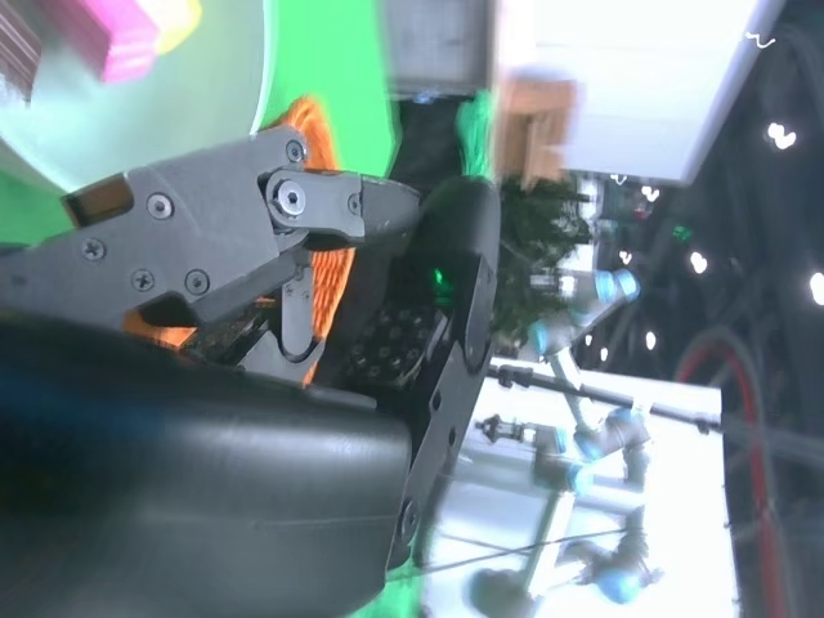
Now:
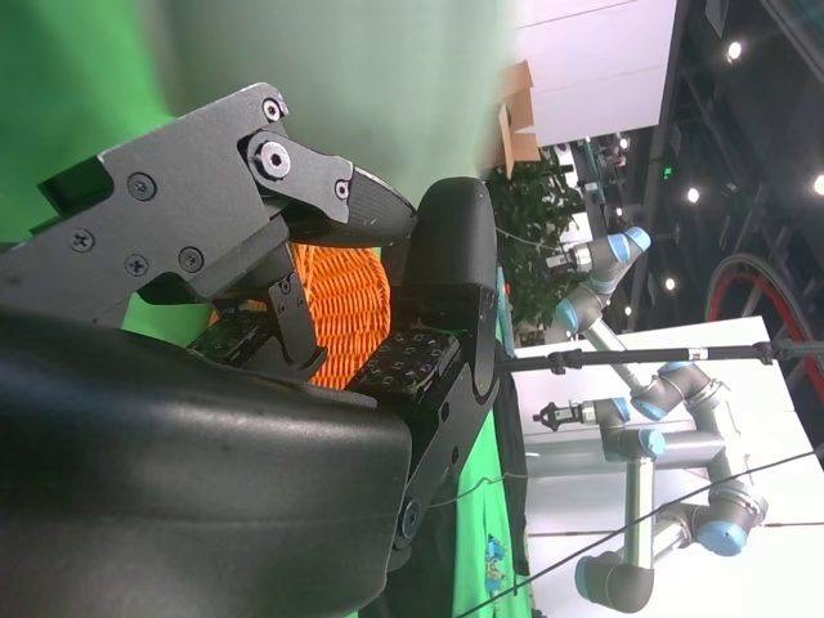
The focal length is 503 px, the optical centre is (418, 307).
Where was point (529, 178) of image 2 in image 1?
[544, 197]
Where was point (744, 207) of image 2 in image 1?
[740, 285]
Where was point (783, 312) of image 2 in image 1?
[746, 394]
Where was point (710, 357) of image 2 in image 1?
[651, 411]
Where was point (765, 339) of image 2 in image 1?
[715, 411]
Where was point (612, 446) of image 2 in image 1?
[542, 472]
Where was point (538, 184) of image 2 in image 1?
[551, 205]
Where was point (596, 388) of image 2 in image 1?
[544, 413]
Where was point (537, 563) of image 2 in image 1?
[435, 559]
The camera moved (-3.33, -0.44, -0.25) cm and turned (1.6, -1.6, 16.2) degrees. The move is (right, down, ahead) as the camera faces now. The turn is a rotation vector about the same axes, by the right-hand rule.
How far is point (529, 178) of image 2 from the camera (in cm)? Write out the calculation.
Same point in image 1: (544, 197)
Lens distortion: small
Without the rotation = (544, 197) rotated by (-1.6, 1.6, -16.2) degrees = (524, 178)
Disparity in x = 524 - 529 = -5 px, too small to triangulate
Estimated depth ≈ 452.2 cm
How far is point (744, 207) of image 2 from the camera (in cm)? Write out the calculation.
Same point in image 1: (740, 285)
Lens distortion: small
Without the rotation = (740, 285) rotated by (-1.6, 1.6, -16.2) degrees = (741, 206)
Disparity in x = 741 - 744 = -3 px, too small to triangulate
Estimated depth ≈ 444.7 cm
